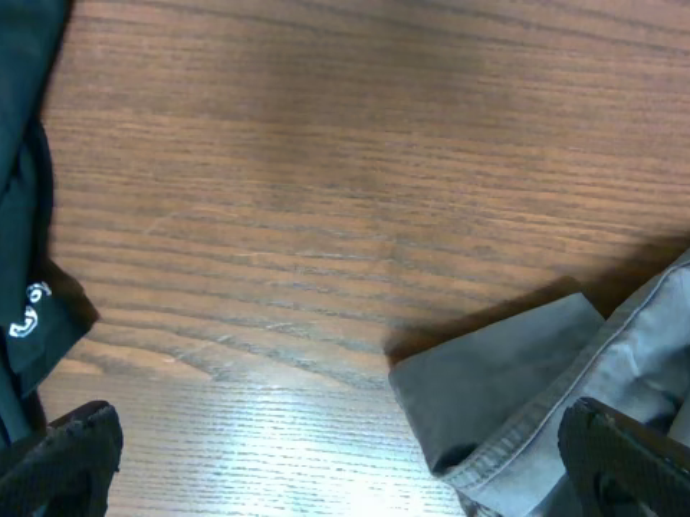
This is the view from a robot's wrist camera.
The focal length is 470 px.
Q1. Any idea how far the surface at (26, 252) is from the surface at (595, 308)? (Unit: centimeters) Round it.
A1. 30 cm

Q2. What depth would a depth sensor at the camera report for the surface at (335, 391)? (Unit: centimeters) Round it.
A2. About 25 cm from the camera.

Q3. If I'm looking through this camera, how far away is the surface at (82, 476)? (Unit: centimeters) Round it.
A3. Looks like 8 cm.

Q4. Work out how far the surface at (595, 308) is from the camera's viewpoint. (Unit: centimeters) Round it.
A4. About 25 cm.

